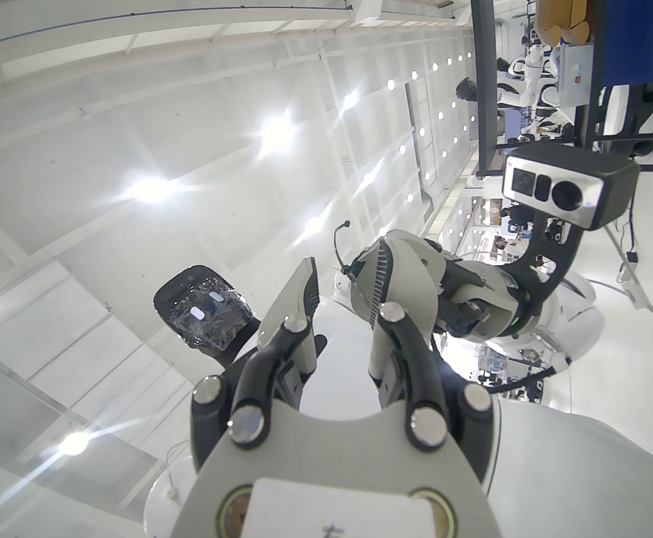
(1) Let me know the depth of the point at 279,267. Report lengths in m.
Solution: 4.129
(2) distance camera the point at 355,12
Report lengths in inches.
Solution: 132.5
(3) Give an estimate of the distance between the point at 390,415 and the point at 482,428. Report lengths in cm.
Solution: 2.3
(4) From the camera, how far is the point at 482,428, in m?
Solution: 0.060
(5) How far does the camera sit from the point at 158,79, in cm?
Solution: 251.7
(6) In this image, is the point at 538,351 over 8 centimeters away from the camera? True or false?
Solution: true
